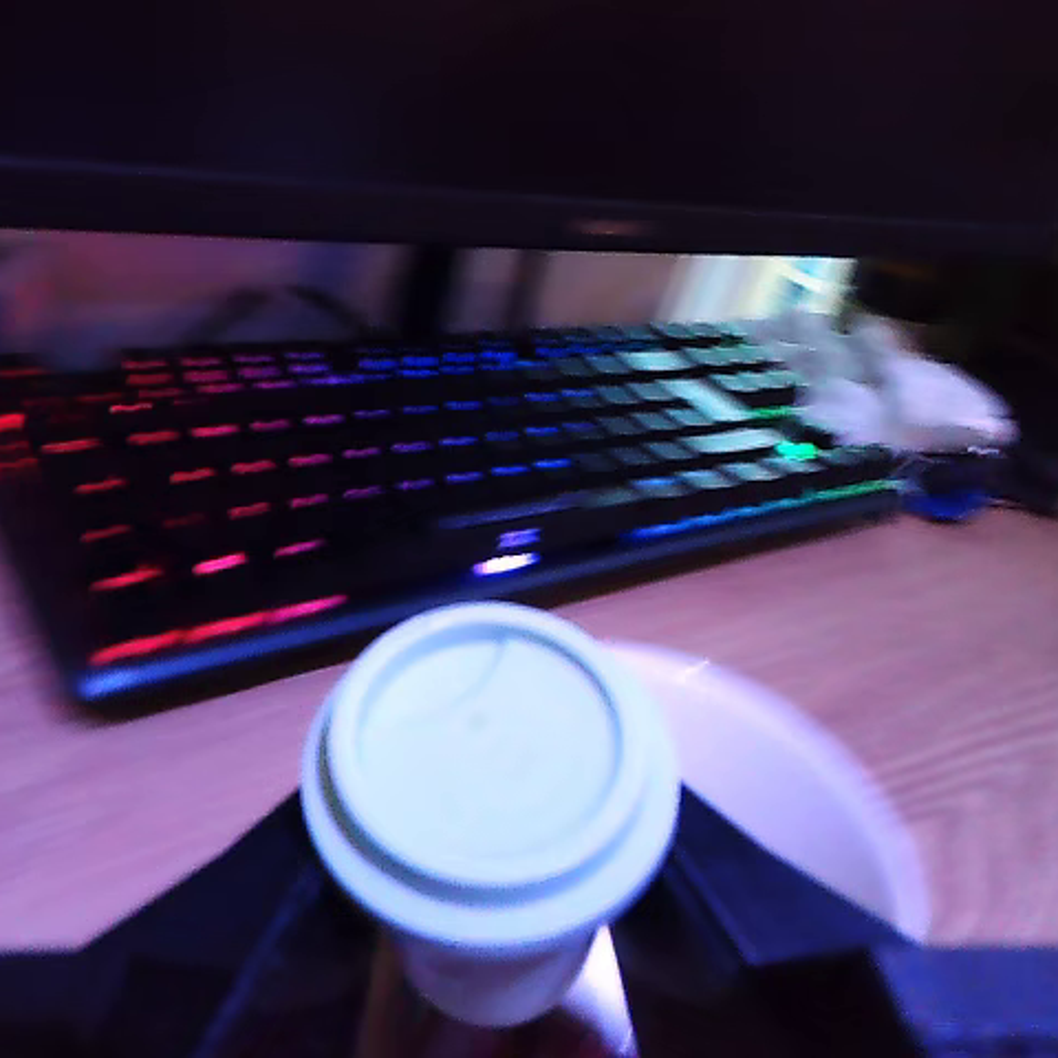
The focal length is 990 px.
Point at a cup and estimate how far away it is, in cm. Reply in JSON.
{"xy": [490, 776], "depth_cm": 9.2}
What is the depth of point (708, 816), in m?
0.100
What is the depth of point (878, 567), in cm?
41.7
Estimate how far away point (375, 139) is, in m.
0.268
